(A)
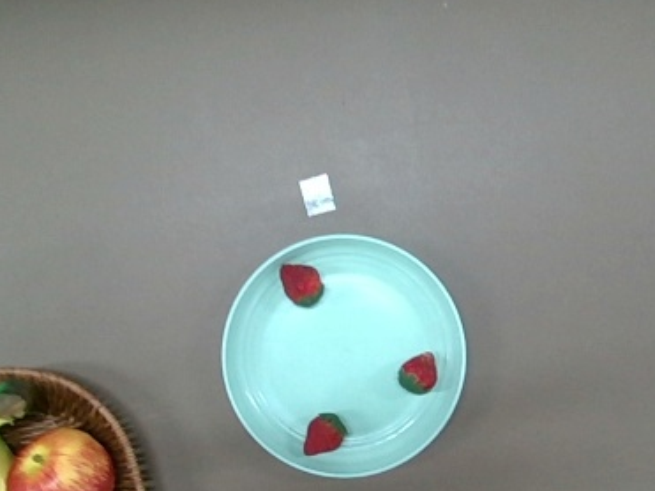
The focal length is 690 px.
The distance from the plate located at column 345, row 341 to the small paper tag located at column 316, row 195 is twelve centimetres.
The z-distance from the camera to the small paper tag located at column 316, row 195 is fifty-eight centimetres.
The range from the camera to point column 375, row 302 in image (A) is fifty-seven centimetres.
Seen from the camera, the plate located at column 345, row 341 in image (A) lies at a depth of fifty-seven centimetres.
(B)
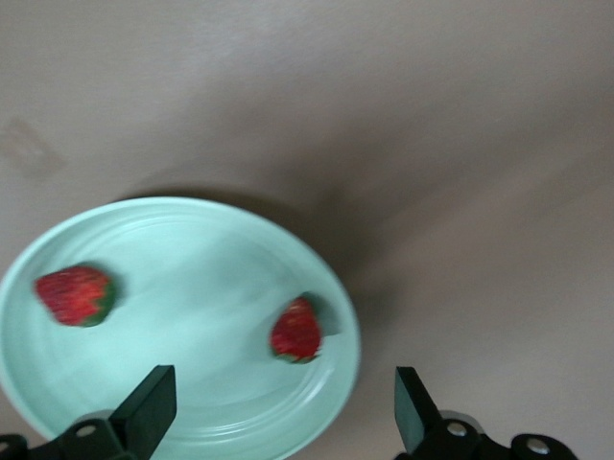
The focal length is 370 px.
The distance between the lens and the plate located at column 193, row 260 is twenty-one centimetres.
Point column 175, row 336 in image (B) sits twenty-three centimetres from the camera.
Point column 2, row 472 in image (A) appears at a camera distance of fifty-three centimetres.
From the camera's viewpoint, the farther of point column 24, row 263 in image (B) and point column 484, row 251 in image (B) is point column 484, row 251 in image (B).
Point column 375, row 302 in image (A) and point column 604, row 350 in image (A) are twenty centimetres apart.
